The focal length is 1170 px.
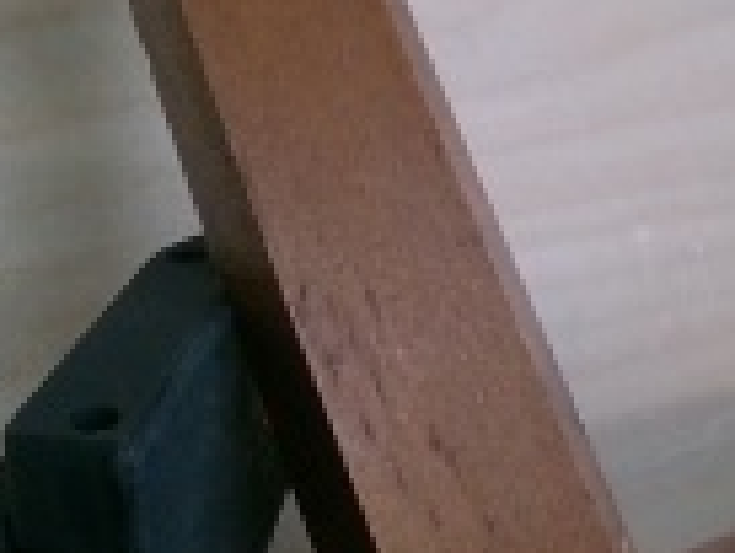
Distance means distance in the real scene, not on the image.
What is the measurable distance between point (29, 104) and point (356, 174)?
5.2cm

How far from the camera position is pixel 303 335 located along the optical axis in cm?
7.5

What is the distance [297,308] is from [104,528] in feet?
0.057

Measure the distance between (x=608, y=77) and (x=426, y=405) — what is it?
97mm

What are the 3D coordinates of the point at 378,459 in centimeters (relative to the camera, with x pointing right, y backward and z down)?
(0.1, -7.3, 1.1)

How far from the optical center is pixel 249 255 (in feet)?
0.259

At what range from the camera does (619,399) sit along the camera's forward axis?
0.138 meters

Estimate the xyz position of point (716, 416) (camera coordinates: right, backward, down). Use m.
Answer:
(0.045, -0.146, 0.018)

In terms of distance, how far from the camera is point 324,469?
75mm

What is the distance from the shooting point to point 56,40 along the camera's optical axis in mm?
125

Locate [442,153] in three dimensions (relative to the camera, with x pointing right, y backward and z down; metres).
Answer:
(0.006, -0.086, -0.009)

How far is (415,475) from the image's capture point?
0.073 m

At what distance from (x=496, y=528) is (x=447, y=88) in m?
0.075

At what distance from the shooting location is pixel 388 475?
0.238ft

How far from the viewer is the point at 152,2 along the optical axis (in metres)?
0.086

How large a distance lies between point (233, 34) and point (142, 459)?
1.22 inches

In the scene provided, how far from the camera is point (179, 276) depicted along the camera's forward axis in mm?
87
